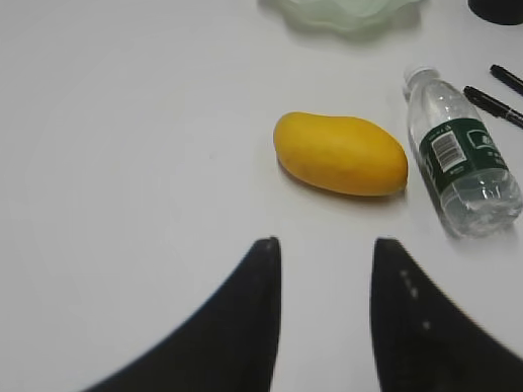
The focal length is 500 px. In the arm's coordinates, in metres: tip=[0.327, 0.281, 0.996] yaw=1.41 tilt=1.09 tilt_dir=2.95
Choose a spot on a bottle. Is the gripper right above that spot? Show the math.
Bottle: pixel (459, 158)
Going straight down, the gripper lands: below the image
Gap right in the image ≈ 0.120 m
Gap up in the image ≈ 0.195 m
Image right, in the arm's axes = (cos(yaw), sin(yaw)) = (cos(1.41), sin(1.41)) = (0.160, 0.987)
Image up, in the arm's axes = (-sin(yaw), cos(yaw)) = (-0.987, 0.160)
Move = gap right × image right + gap up × image up = 0.120 × (0.160, 0.987) + 0.195 × (-0.987, 0.160) = (-0.173, 0.150) m
Target = tip + move = (0.327, 0.281) + (-0.173, 0.150) = (0.154, 0.431) m
Distance to move = √((-0.173)² + 0.150²) = 0.229 m
Lined up (within 0.02 m)? 0.229 ≥ 0.02, so no
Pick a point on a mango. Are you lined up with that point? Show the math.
Mango: pixel (340, 154)
Going straight down, the gripper lands: below the image
Gap right in the image ≈ 0.029 m
Gap up in the image ≈ 0.198 m
Image right, in the arm's axes = (cos(yaw), sin(yaw)) = (cos(1.41), sin(1.41)) = (0.160, 0.987)
Image up, in the arm's axes = (-sin(yaw), cos(yaw)) = (-0.987, 0.160)
Move = gap right × image right + gap up × image up = 0.029 × (0.160, 0.987) + 0.198 × (-0.987, 0.160) = (-0.191, 0.060) m
Target = tip + move = (0.327, 0.281) + (-0.191, 0.060) = (0.136, 0.341) m
Distance to move = √((-0.191)² + 0.060²) = 0.200 m
Lined up (within 0.02 m)? 0.200 ≥ 0.02, so no
